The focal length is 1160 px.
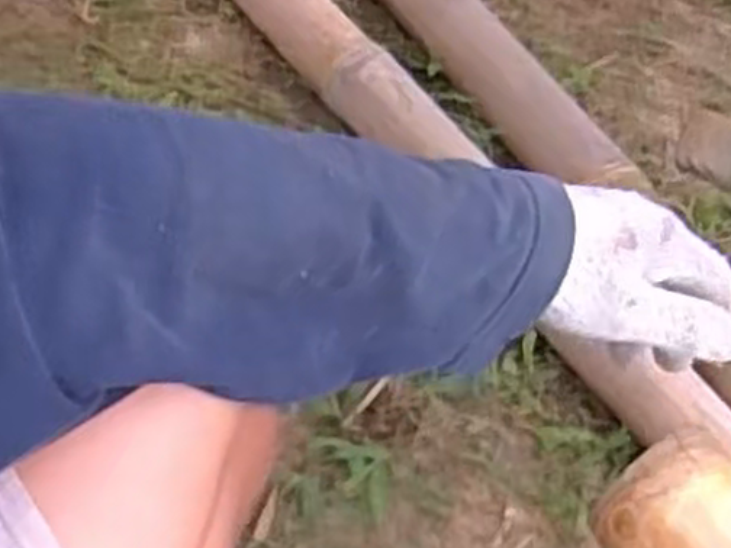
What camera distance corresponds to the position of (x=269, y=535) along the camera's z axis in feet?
2.66

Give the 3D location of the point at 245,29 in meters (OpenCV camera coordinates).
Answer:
(-0.107, -0.221, 1.046)

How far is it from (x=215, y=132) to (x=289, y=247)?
5.1 cm

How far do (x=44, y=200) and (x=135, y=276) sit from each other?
0.04m

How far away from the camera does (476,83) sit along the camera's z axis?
975 millimetres

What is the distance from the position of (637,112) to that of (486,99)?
0.14 m

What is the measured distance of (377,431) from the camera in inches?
33.25

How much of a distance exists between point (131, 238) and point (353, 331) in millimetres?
128

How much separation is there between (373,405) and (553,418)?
130mm

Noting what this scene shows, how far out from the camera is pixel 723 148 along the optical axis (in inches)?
38.66

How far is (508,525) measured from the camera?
798mm

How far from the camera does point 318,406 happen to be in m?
0.86

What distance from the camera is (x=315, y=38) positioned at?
0.98 metres

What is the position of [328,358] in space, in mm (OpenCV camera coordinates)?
(-15, 36, 501)

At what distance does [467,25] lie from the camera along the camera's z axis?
978 millimetres

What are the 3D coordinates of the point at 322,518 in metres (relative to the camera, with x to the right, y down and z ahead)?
(-0.028, 0.167, 0.808)

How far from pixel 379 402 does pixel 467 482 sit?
86 millimetres

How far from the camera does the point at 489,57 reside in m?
0.97
